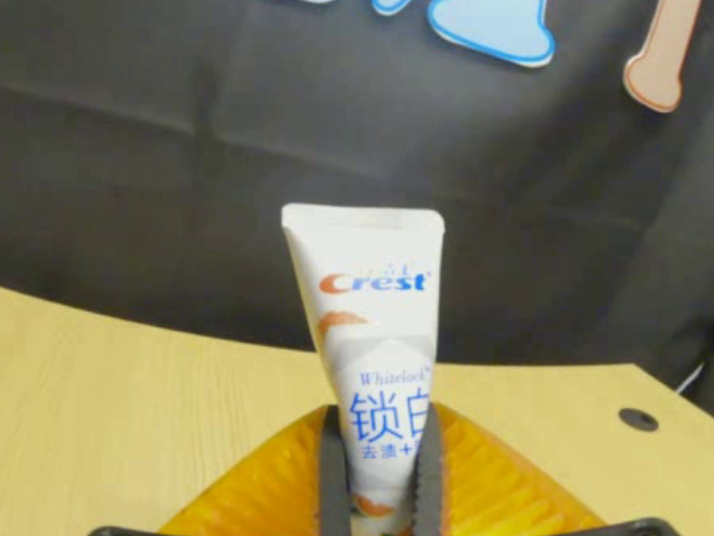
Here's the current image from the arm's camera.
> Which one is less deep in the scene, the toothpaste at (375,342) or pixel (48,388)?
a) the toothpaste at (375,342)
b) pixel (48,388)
a) the toothpaste at (375,342)
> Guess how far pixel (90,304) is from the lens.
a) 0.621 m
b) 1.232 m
a) 0.621 m
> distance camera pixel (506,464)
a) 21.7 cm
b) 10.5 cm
b) 10.5 cm
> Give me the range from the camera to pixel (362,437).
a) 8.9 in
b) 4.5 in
b) 4.5 in
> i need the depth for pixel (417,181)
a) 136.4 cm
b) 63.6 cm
b) 63.6 cm
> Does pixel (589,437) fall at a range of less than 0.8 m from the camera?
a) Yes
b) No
a) Yes
